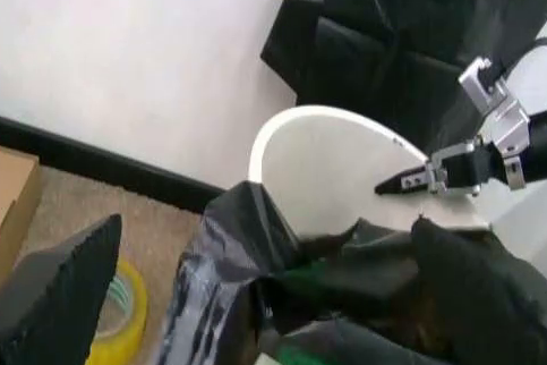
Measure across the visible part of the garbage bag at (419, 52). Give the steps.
Actual size ≈ 31.6 cm
Edge pixels: (263, 52), (519, 52)
Apparent size = 519 - 263 = 256 px
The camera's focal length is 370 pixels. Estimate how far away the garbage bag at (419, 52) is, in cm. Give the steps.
Depth = focal length * actual size / apparent size = 370 * 31.6 / 256 = 45.7 cm
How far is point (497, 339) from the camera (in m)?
0.084
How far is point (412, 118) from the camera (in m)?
0.464
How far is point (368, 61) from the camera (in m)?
0.432
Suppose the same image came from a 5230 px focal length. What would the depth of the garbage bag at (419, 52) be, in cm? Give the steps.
Depth = focal length * actual size / apparent size = 5230 * 31.6 / 256 = 645.6 cm
